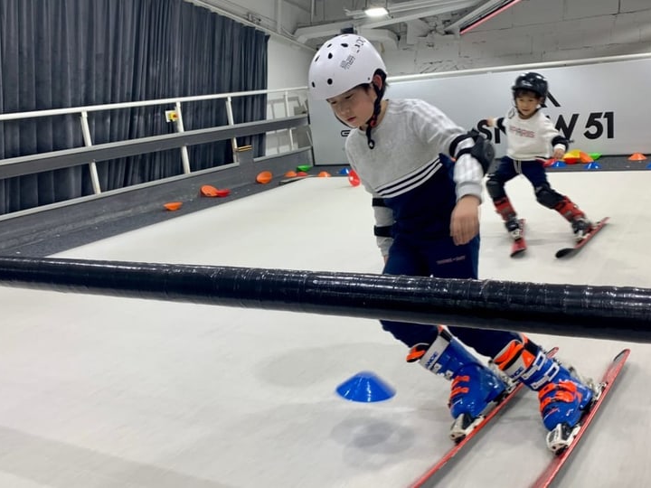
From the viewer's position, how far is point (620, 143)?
7.51 m

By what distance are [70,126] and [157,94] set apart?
1.61 metres

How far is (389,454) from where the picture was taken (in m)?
1.78

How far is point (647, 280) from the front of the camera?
304 centimetres

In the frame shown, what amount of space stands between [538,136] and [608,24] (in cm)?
765

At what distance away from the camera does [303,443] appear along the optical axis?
190 centimetres

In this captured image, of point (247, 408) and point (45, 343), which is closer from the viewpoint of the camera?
point (247, 408)

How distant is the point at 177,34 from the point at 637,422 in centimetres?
737

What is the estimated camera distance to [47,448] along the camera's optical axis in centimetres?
202

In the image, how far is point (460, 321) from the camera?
3.81 feet

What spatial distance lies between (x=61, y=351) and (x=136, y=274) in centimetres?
156

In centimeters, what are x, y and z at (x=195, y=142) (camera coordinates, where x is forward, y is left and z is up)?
(737, 163, 129)

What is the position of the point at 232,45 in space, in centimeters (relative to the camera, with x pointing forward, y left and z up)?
(895, 142, 305)

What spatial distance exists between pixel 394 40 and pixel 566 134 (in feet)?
16.6

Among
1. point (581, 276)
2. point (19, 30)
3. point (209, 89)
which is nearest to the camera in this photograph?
point (581, 276)

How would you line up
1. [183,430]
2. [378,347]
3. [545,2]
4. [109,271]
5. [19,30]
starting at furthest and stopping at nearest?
[545,2] > [19,30] > [378,347] > [183,430] > [109,271]

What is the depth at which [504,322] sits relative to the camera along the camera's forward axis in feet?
3.66

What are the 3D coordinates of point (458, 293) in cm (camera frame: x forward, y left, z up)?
(115, -27, -10)

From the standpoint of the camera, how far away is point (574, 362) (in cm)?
228

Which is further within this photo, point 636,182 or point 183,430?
point 636,182

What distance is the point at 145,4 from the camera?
7.12m

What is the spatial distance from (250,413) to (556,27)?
10.4m

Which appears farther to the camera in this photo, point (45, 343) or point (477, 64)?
point (477, 64)
